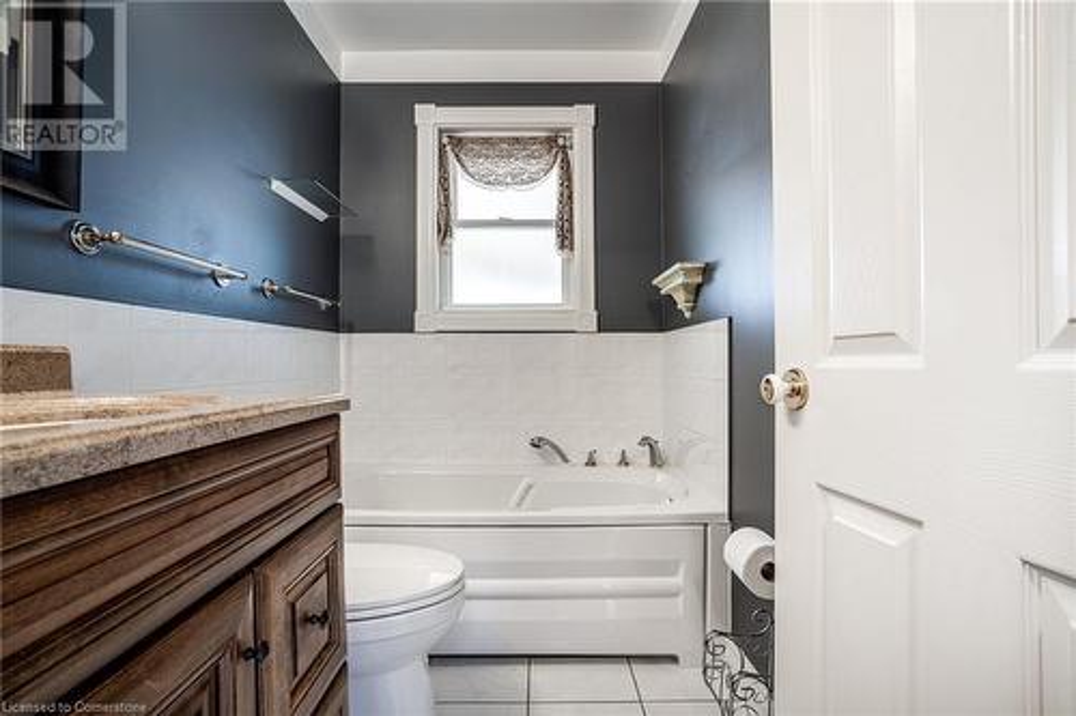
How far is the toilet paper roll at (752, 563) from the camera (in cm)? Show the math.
Edges: (756, 528), (756, 597)
Physical span: about 17.6 cm
Span in the image = 597 - 528 = 69 px
Focal length: about 560 px
Distance from the camera = focal length * physical span / span in the image = 560 * 17.6 / 69 = 142.8 cm
